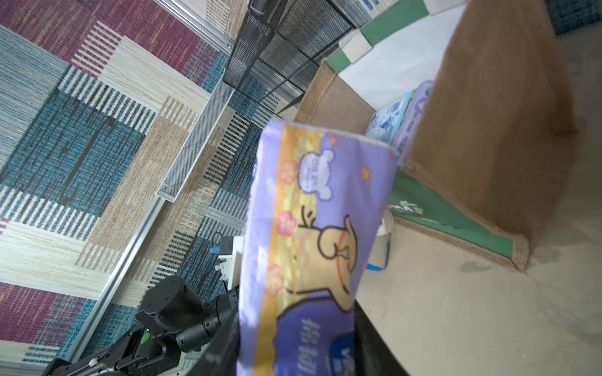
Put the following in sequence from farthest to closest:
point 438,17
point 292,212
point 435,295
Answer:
point 435,295, point 438,17, point 292,212

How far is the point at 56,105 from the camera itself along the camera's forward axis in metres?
0.548

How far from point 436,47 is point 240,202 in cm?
68.4

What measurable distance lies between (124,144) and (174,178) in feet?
0.532

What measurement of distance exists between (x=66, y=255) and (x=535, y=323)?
95.0cm

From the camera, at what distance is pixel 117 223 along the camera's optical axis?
62.4 cm

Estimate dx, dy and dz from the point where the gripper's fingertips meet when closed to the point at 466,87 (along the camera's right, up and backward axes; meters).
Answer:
(0.129, 0.122, -0.067)

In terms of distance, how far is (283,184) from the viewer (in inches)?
2.69

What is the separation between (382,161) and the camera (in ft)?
0.232

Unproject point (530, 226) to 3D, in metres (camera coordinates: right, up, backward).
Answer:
(0.262, -0.042, -0.238)

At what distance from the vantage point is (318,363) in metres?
0.069

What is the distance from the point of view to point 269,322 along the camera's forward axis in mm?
69

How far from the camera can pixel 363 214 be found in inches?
2.78

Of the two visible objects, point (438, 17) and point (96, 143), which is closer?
point (438, 17)

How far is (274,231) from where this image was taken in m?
0.069

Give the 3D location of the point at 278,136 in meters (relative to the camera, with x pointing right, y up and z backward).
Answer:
(-0.006, 0.015, -0.068)

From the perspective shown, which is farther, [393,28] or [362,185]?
[393,28]

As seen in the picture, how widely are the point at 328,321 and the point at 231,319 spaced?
3.5 cm

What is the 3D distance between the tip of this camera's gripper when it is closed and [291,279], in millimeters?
35

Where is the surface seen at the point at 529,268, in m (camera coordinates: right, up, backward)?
(0.258, -0.086, -0.235)

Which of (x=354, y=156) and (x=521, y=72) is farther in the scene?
(x=521, y=72)

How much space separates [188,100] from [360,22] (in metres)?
0.546

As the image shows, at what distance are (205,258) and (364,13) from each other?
797 millimetres

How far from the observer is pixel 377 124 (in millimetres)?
364

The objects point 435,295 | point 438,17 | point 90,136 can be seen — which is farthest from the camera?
point 90,136

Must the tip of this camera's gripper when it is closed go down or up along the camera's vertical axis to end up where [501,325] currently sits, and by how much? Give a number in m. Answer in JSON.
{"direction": "down", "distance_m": 0.094}

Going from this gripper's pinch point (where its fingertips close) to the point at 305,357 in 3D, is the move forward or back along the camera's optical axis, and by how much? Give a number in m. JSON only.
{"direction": "back", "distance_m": 0.027}
